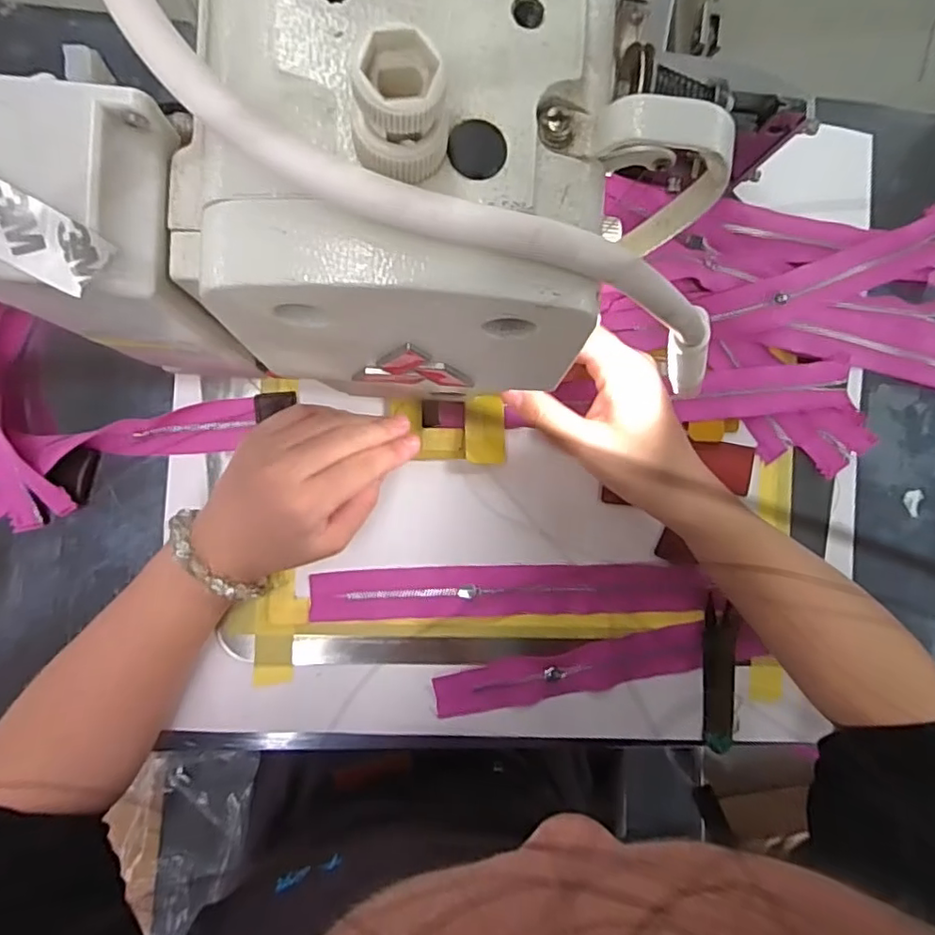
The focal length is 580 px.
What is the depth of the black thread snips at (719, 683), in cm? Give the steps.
Endpoints: (723, 600), (714, 752)
Actual span ≈ 10.4 cm
Span in the image = √((723 - 714)² + (752 - 600)²) = 152 px
Distance from the camera = focal length × actual span / span in the image = 580 × 10.4 / 152 = 39.7 cm
